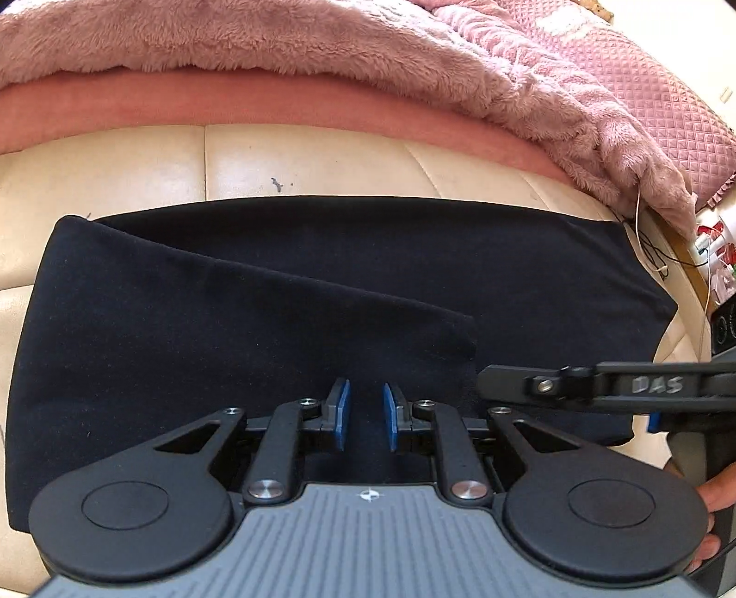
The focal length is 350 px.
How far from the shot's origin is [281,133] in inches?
10.50

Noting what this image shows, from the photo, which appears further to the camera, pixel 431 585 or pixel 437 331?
pixel 437 331

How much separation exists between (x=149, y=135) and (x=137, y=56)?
10.2 cm

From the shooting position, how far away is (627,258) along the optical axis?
38.7cm

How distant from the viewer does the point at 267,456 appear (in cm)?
7.1

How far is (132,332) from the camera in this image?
0.13 metres

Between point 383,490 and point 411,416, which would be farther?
point 411,416

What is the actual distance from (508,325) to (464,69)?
1.130ft

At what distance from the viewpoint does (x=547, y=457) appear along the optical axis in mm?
65

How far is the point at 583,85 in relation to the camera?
474 mm

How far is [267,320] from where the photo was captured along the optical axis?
0.16 m

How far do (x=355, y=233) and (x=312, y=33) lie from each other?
0.23m

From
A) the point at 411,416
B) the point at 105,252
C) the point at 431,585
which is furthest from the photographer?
the point at 105,252

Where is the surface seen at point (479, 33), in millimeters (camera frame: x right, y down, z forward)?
(310, -742, 708)

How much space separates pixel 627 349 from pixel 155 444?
39.6 centimetres

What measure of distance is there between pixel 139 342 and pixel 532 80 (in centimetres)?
60.1

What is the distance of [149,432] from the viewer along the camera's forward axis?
11.4 cm

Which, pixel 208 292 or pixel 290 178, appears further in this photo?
pixel 290 178

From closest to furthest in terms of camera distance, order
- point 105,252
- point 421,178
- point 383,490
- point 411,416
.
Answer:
point 383,490
point 411,416
point 105,252
point 421,178

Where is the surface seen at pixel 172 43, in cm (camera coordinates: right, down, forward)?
(-17.9, -23.6, 21.1)

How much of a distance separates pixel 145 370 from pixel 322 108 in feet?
0.93

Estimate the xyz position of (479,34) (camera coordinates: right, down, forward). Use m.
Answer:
(0.309, -0.736, 0.707)

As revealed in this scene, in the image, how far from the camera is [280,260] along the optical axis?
184 millimetres
